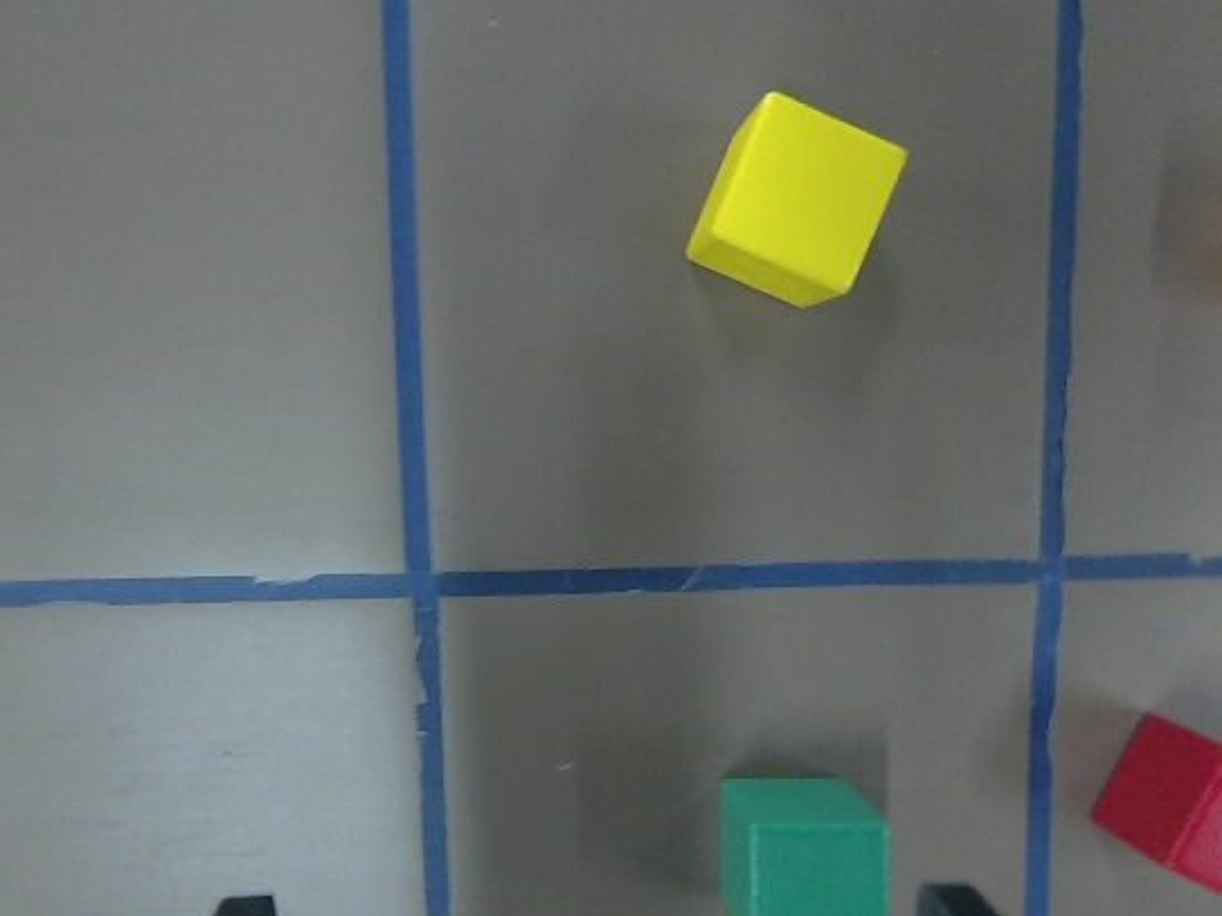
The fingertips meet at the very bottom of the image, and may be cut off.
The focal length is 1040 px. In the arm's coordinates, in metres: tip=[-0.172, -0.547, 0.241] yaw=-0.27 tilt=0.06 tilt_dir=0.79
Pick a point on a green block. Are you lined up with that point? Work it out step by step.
Green block: pixel (804, 845)
Going straight down, the gripper lands at: (528, 649)
Error right in the image ≈ 0.092 m
Error up in the image ≈ -0.063 m
Image right, in the arm's axes = (cos(yaw), sin(yaw)) = (cos(-0.27), sin(-0.27)) = (0.964, -0.267)
Image up, in the arm's axes = (-sin(yaw), cos(yaw)) = (0.267, 0.964)
Move = error right * image right + error up * image up = 0.092 * (0.964, -0.267) + (-0.063) * (0.267, 0.964) = (0.072, -0.085) m
Target = tip + move = (-0.172, -0.547) + (0.072, -0.085) = (-0.100, -0.632) m
Distance to move = sqrt(0.072^2 + (-0.085)^2) = 0.111 m
Lined up (within 0.02 m)? 0.111 >= 0.02, so no
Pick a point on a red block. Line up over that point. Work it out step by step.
Red block: pixel (1160, 804)
Going straight down, the gripper lands at: (528, 649)
Error right in the image ≈ 0.230 m
Error up in the image ≈ -0.060 m
Image right, in the arm's axes = (cos(yaw), sin(yaw)) = (cos(-0.27), sin(-0.27)) = (0.964, -0.267)
Image up, in the arm's axes = (-sin(yaw), cos(yaw)) = (0.267, 0.964)
Move = error right * image right + error up * image up = 0.230 * (0.964, -0.267) + (-0.060) * (0.267, 0.964) = (0.206, -0.119) m
Target = tip + move = (-0.172, -0.547) + (0.206, -0.119) = (0.034, -0.666) m
Distance to move = sqrt(0.206^2 + (-0.119)^2) = 0.238 m
Lined up before moving (within 0.02 m)? 0.238 >= 0.02, so no
